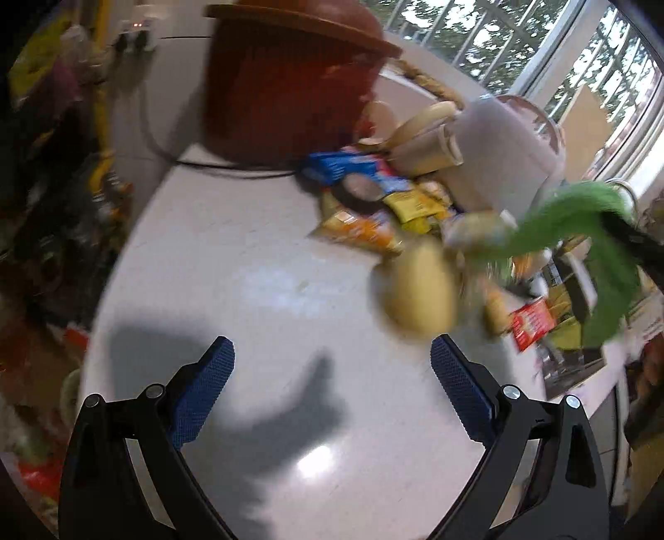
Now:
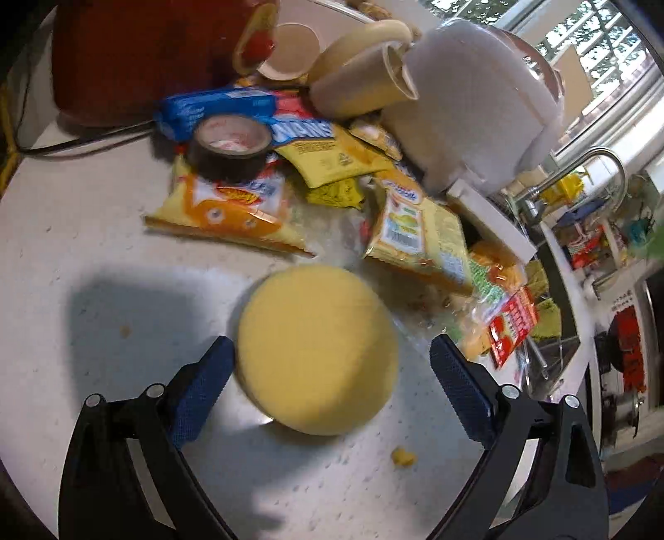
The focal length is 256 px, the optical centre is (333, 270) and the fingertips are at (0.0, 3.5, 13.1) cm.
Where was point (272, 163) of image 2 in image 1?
[381, 205]
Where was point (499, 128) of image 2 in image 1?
[515, 181]
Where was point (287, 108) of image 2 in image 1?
[382, 168]
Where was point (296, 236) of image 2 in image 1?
[398, 248]
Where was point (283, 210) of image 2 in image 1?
[390, 232]
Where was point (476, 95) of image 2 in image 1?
[499, 159]
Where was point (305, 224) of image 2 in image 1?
[402, 241]
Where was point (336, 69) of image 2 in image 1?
[408, 141]
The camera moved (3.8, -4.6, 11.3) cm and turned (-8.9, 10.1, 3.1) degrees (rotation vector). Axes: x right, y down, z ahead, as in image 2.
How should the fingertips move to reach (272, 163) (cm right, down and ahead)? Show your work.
In image 1: (381, 205)
Lens distortion: too large to triangulate
Estimated depth ≈ 14.8 cm
Right of the camera ≈ -3.9 cm
Down from the camera ≈ -6.7 cm
Offset = (right, down, depth) − fingertips = (-3.9, -6.7, 14.8) − (0.0, 3.5, 13.1) = (-3.9, -10.2, 1.7) cm
Would closing now pinch that exact spot? no
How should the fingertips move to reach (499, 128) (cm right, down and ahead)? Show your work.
In image 1: (515, 181)
Lens distortion: too large to triangulate
Estimated depth ≈ 17.7 cm
Right of the camera ≈ 15.7 cm
Down from the camera ≈ -13.5 cm
Offset = (right, down, depth) − fingertips = (15.7, -13.5, 17.7) − (0.0, 3.5, 13.1) = (15.7, -17.0, 4.6) cm
Would closing now pinch that exact spot? no
